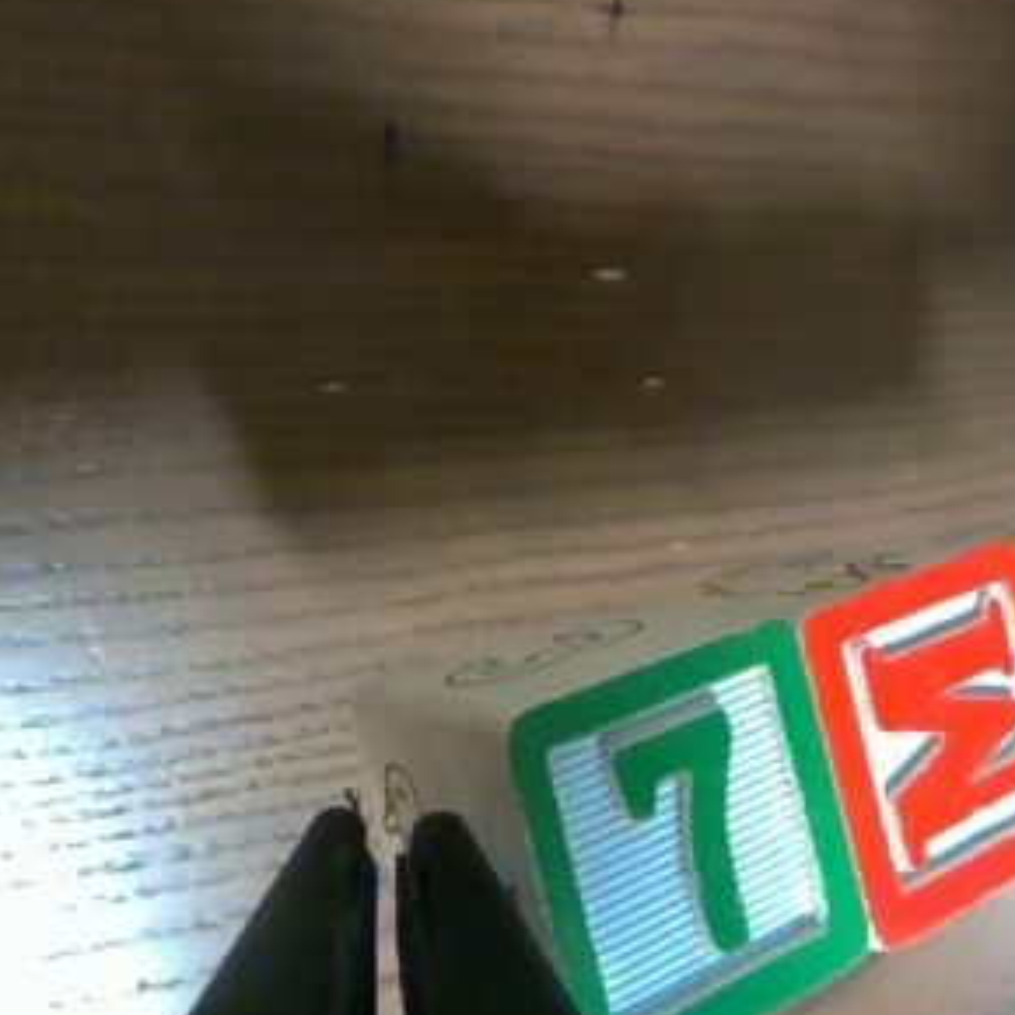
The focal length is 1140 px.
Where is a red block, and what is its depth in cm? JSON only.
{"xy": [925, 652], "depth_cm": 9.8}
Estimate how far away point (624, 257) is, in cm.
16.4
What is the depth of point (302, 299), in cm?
14.3
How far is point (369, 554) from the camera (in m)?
0.155
